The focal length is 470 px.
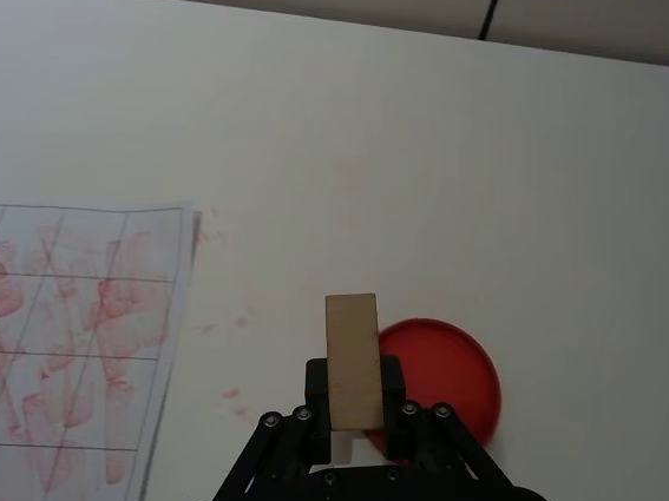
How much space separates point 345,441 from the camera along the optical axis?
20.2 centimetres

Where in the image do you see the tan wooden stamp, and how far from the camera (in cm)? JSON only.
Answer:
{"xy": [353, 358], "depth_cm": 16.2}

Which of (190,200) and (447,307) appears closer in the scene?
(447,307)

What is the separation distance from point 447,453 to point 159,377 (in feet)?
0.465

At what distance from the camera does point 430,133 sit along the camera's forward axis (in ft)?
0.931

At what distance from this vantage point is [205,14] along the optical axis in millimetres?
325

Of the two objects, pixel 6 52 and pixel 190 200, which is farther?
pixel 6 52

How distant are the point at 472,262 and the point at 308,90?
0.491 ft

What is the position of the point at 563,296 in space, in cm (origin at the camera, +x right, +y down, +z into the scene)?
(12.0, 2.4, 24.0)

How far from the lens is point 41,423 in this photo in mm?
205

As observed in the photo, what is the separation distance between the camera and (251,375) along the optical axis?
216 millimetres

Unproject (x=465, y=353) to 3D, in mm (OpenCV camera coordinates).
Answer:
(58, 45, 204)

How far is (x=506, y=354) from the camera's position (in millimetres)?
225

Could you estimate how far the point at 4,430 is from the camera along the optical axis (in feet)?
0.669

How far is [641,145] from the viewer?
11.18 inches

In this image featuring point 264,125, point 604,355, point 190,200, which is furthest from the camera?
point 264,125

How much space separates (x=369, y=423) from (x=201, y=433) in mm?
90

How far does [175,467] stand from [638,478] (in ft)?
0.667
